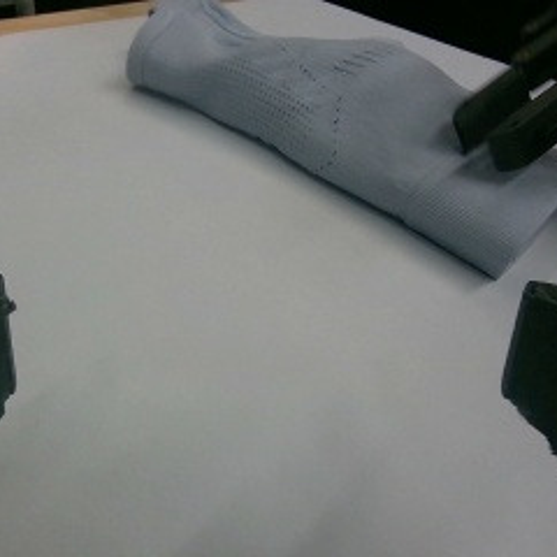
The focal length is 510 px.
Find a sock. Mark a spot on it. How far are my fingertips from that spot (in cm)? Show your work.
Where the fingertips would meet: at (254, 312), depth ≈ 11.4 cm
Sock: at (349, 103), depth ≈ 28.0 cm
Ahead = object depth - fingertip depth = 28.0 - 11.4 = 16.6 cm
Right of the fingertips ≈ 6.7 cm
Down from the fingertips ≈ -10.5 cm
Straight-line distance = sqrt(ahead^2 + right^2 + down^2) = sqrt(16.6^2 + 6.7^2 + (-10.5)^2) = 20.8 cm
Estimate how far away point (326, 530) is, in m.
0.148
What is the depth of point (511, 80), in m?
0.246
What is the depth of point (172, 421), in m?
0.170
